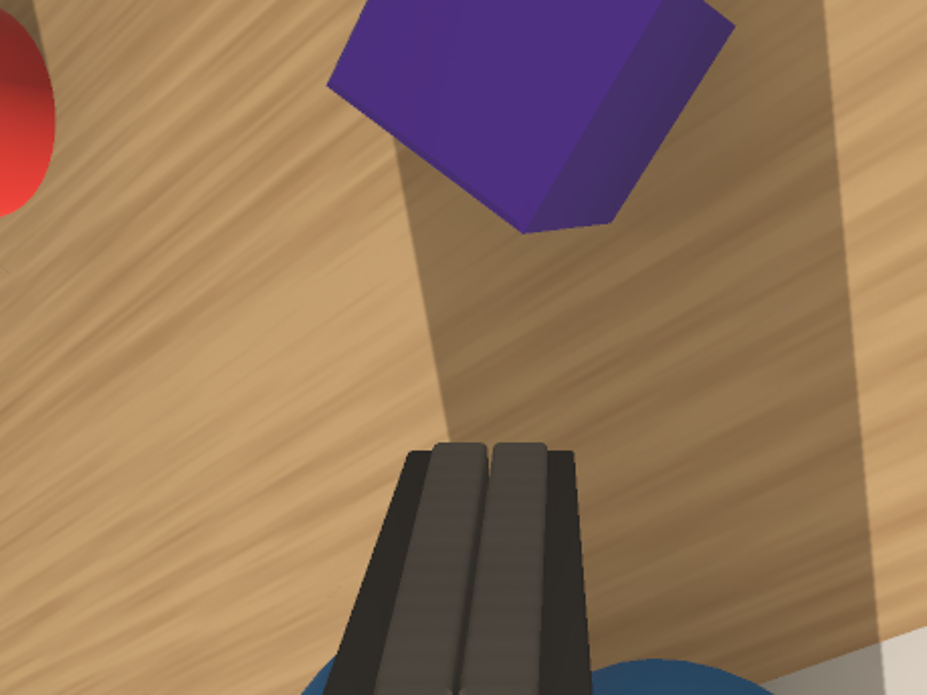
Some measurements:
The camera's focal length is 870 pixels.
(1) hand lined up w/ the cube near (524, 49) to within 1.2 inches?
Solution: no
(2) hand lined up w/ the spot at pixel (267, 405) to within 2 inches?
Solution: no
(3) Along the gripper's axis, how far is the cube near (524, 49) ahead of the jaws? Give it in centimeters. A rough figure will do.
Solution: 3
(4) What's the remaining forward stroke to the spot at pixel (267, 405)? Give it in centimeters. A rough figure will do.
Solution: 8
